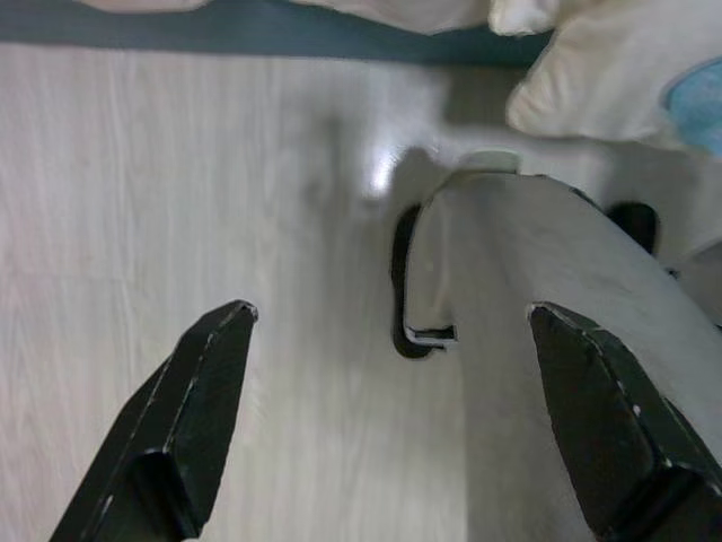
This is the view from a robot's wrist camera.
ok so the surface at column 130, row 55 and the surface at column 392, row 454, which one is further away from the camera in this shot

the surface at column 392, row 454

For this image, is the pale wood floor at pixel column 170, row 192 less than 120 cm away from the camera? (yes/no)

yes

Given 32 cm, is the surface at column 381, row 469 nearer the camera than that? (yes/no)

no

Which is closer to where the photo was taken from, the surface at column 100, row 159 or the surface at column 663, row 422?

the surface at column 663, row 422

